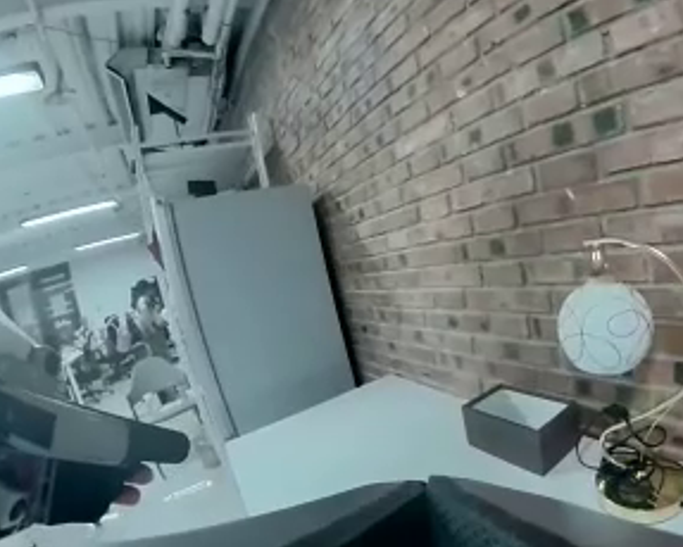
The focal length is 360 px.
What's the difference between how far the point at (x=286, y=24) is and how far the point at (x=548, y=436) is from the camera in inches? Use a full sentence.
From the camera, the point at (x=286, y=24) is more distant than the point at (x=548, y=436) by 37.5in.
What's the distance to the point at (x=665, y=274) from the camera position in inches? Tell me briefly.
The depth at the point at (x=665, y=274) is 15.3in.
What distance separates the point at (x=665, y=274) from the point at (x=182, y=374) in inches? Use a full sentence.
The actual distance between the point at (x=665, y=274) and the point at (x=182, y=374) is close to 118.3in.
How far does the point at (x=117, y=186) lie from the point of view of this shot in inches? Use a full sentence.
Seen from the camera, the point at (x=117, y=186) lies at a depth of 182.1in.
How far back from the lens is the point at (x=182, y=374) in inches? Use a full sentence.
From where the picture was taken, the point at (x=182, y=374) is about 107.5in away.
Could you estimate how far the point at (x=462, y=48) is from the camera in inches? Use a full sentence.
Looking through the camera, the point at (x=462, y=48) is about 25.8in away.
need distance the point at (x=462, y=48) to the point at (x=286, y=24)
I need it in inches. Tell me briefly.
The point at (x=462, y=48) and the point at (x=286, y=24) are 44.6in apart.
